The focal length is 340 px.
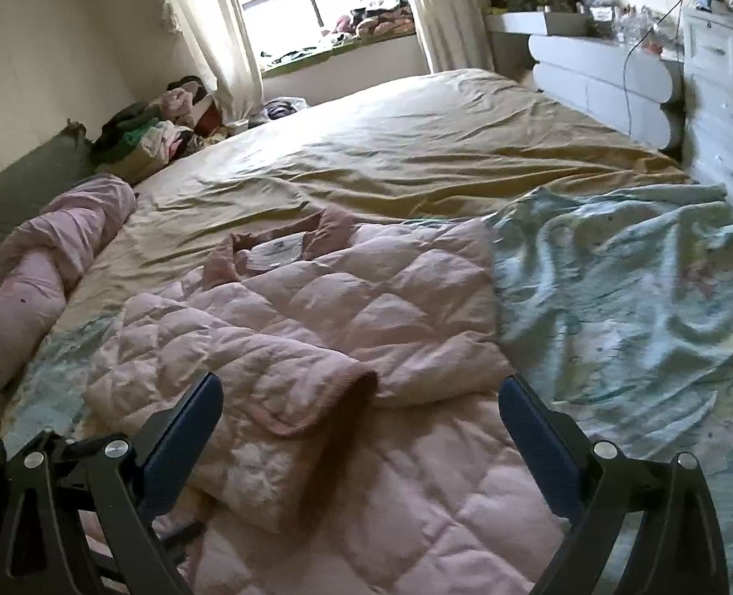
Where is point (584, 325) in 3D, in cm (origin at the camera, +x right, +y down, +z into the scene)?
(20.1, 2.8, 26.9)

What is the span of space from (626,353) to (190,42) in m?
2.741

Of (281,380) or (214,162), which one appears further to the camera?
(214,162)

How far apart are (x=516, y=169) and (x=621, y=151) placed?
21.6cm

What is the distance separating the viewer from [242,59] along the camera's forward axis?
72.37 inches

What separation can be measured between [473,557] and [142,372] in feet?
1.082

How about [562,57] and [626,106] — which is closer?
[626,106]

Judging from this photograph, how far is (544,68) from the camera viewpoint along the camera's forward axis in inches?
55.69

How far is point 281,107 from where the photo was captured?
200.4 cm

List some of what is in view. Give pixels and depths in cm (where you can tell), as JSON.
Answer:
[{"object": "rolled pink quilt", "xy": [47, 273]}, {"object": "tan sheet", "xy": [420, 151], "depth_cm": 63.5}, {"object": "pale green blanket", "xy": [643, 295], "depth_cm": 26.2}, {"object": "pink quilted jacket", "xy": [353, 340], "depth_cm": 29.3}]

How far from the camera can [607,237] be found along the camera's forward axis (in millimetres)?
322

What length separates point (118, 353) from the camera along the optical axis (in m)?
0.336

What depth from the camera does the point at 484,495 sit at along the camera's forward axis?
0.181m

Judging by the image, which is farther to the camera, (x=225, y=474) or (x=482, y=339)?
(x=482, y=339)

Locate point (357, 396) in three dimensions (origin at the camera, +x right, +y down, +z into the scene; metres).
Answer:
(-0.006, 0.070, 0.233)

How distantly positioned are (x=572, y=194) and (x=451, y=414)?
359 mm

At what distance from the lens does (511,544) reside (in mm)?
149

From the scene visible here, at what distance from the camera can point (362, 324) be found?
0.298 m
